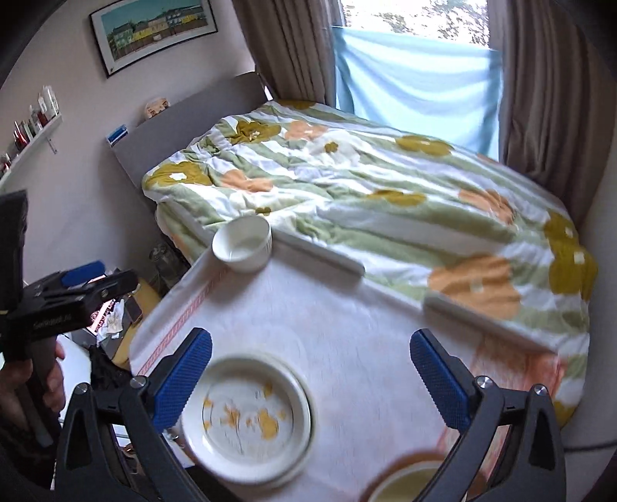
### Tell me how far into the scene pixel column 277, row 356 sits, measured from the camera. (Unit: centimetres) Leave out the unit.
31.7

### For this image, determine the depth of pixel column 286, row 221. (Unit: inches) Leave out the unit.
28.5

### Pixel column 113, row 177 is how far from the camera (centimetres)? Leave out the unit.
85.1

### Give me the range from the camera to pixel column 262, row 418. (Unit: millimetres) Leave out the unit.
244

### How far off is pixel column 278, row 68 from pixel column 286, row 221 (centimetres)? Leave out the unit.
125.9

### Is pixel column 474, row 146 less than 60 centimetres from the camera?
No

